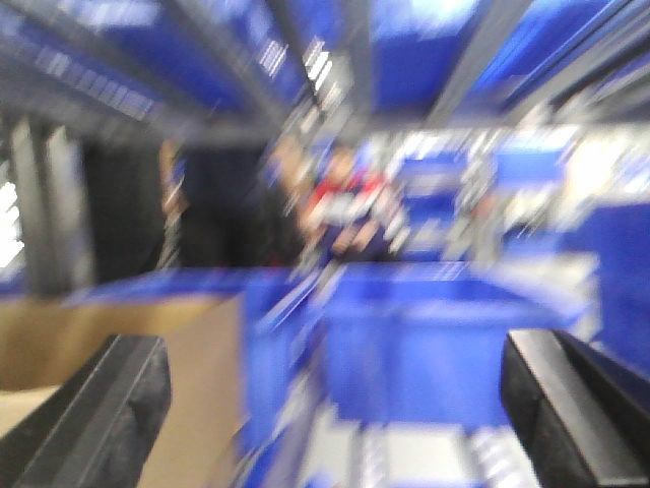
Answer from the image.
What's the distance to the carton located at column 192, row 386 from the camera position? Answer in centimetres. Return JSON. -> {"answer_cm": 47.6}
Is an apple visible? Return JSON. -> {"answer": false}
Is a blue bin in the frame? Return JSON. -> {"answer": true}
